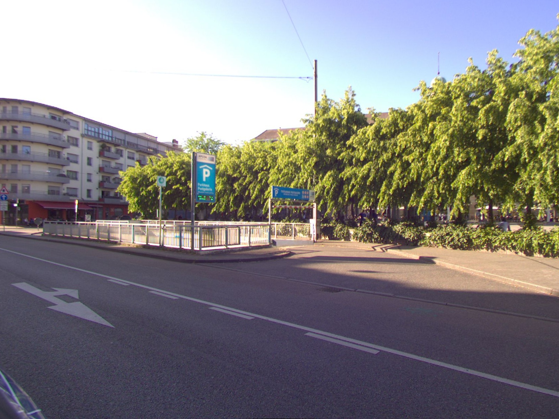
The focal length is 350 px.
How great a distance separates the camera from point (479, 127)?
12895mm

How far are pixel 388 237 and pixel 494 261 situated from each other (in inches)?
244

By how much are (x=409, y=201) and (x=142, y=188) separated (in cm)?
2733

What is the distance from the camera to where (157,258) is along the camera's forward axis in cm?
1345

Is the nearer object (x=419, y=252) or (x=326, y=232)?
(x=419, y=252)

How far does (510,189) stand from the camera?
1332 cm

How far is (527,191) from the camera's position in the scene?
1182cm

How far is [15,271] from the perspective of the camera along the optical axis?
32.3ft

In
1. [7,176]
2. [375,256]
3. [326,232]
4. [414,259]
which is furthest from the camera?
[7,176]

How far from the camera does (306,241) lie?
19.6 metres

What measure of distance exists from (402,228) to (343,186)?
14.0ft

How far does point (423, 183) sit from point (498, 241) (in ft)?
12.1

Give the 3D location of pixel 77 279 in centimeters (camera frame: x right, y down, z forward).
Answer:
(-478, 161, 832)

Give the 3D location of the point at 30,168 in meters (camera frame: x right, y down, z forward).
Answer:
(-37.43, -6.05, 52.83)

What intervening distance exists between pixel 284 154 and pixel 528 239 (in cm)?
1557

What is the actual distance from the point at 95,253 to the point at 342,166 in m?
12.7

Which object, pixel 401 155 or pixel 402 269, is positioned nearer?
pixel 402 269

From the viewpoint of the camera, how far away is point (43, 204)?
176 ft

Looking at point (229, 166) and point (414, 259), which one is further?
point (229, 166)

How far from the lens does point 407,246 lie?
53.4 ft

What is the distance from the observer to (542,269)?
9.42 metres

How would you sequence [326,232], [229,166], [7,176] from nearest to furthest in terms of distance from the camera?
[326,232], [229,166], [7,176]

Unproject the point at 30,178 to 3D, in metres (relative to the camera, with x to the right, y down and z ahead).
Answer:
(-36.69, -4.37, 51.76)
